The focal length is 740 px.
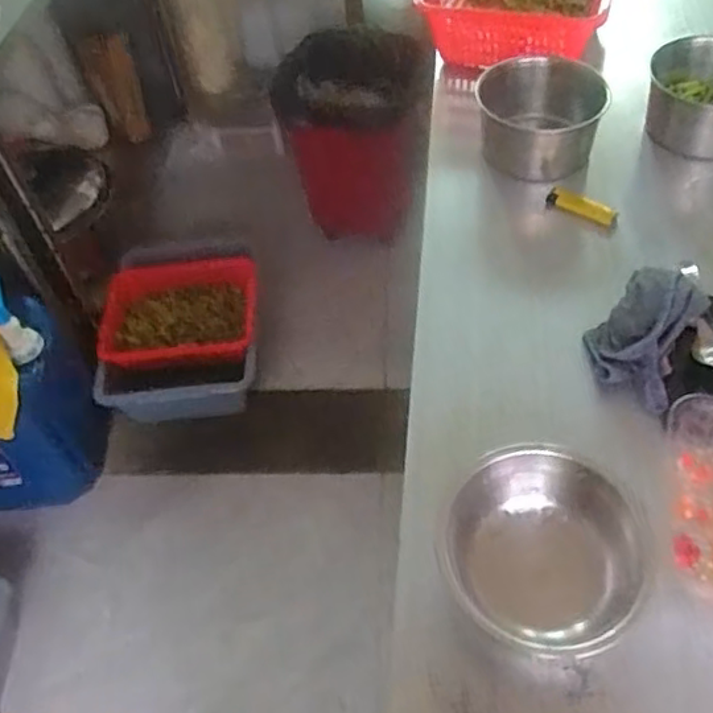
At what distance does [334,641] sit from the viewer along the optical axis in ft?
4.597

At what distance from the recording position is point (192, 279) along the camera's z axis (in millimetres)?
1657

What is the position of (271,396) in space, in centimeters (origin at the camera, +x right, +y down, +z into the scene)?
(-18.2, 8.3, 162.2)

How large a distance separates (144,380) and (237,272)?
12.32 inches

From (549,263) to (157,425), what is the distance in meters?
1.028

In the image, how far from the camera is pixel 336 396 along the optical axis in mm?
1601

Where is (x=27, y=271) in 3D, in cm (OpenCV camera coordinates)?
(-59.9, -15.8, 135.9)

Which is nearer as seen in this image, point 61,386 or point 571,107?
point 571,107

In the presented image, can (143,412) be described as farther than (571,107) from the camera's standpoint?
Yes

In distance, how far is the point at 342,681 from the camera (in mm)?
1369

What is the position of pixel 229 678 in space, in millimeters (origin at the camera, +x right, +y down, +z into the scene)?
(-226, 568, 1406)

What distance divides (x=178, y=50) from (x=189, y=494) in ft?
3.618

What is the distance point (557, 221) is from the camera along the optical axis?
797mm

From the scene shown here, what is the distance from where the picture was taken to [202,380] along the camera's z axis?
4.919ft

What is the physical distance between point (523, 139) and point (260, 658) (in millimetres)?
1047

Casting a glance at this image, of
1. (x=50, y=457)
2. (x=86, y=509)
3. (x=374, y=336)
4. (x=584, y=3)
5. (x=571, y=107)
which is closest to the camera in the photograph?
(x=571, y=107)

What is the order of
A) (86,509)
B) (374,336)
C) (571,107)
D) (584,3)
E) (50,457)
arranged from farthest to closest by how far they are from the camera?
(374,336)
(86,509)
(50,457)
(584,3)
(571,107)

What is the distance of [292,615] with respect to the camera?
1.434 meters

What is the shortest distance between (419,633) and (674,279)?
375mm

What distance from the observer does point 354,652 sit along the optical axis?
138.4 centimetres

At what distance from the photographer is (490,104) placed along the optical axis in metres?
0.834

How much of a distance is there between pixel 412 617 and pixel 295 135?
147.9 centimetres

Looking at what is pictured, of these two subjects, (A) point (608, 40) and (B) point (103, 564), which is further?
(B) point (103, 564)
